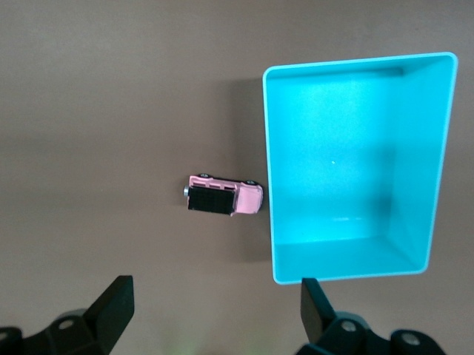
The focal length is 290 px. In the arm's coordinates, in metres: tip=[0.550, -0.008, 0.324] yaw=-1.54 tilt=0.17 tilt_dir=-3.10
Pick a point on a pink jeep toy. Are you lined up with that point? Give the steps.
Pink jeep toy: at (222, 198)
Going straight down, the gripper lands at: (229, 157)
Offset right in the picture ≈ -0.011 m
Offset up in the picture ≈ -0.058 m
Picture right, in the arm's axes = (cos(yaw), sin(yaw)) = (cos(-1.54), sin(-1.54)) = (0.031, -1.000)
Picture up, in the arm's axes = (-sin(yaw), cos(yaw)) = (1.000, 0.031)
Move = offset right × picture right + offset up × picture up = -0.011 × (0.031, -1.000) + (-0.058) × (1.000, 0.031) = (-0.058, 0.009) m
New position = tip + move = (0.550, -0.008) + (-0.058, 0.009) = (0.492, 0.001) m
Distance to move = √((-0.058)² + 0.009²) = 0.059 m
Lined up (within 0.02 m)? 0.059 ≥ 0.02, so no
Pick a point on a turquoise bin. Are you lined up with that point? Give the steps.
Turquoise bin: at (333, 148)
Going straight down, the gripper lands at: (229, 157)
Offset right in the picture ≈ 0.177 m
Offset up in the picture ≈ 0.014 m
Picture right, in the arm's axes = (cos(yaw), sin(yaw)) = (cos(-1.54), sin(-1.54)) = (0.031, -1.000)
Picture up, in the arm's axes = (-sin(yaw), cos(yaw)) = (1.000, 0.031)
Move = offset right × picture right + offset up × picture up = 0.177 × (0.031, -1.000) + 0.014 × (1.000, 0.031) = (0.019, -0.177) m
New position = tip + move = (0.550, -0.008) + (0.019, -0.177) = (0.569, -0.185) m
Distance to move = √(0.019² + (-0.177)²) = 0.178 m
Lined up (within 0.02 m)? 0.178 ≥ 0.02, so no
